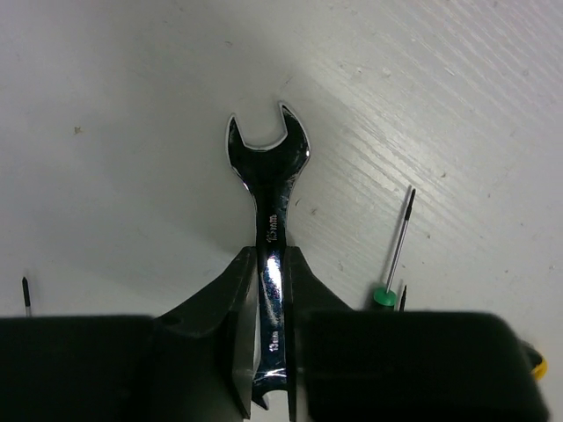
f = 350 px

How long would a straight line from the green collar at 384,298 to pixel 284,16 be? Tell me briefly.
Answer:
Around 0.12 m.
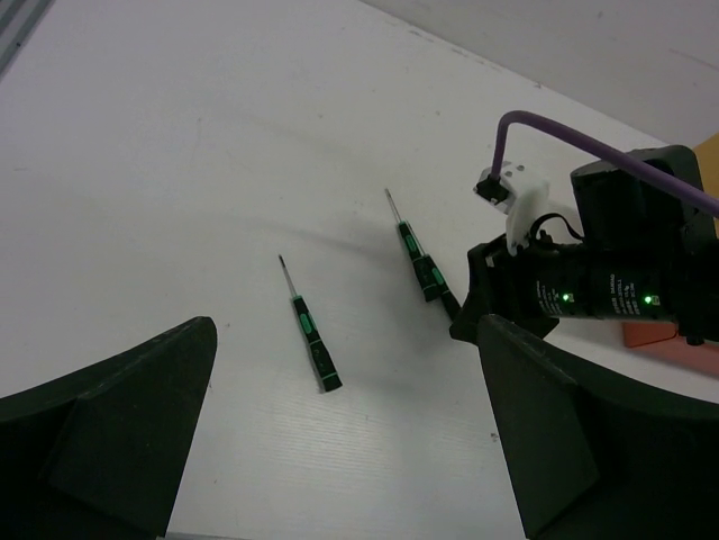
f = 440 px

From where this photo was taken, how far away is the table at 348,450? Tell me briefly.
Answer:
0.40 m from the camera.
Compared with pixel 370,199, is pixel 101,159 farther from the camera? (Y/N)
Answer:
N.
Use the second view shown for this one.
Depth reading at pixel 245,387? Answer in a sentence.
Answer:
It's about 0.39 m away.
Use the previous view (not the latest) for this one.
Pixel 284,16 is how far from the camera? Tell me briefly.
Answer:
Estimated at 0.11 m.
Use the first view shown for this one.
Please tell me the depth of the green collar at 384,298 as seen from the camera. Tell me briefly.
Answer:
About 0.15 m from the camera.
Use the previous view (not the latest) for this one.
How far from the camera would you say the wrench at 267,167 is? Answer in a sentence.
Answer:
It's roughly 0.13 m from the lens.
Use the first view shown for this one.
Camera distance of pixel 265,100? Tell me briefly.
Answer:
Estimated at 0.12 m.
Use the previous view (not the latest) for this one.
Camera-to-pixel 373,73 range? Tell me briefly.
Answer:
Approximately 0.12 m.
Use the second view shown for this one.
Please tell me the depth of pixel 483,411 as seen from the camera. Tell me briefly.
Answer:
Depth: 0.46 m.
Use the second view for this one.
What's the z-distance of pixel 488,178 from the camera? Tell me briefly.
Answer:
0.35 m.
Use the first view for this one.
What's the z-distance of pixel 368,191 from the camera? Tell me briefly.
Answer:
Looks like 0.14 m.
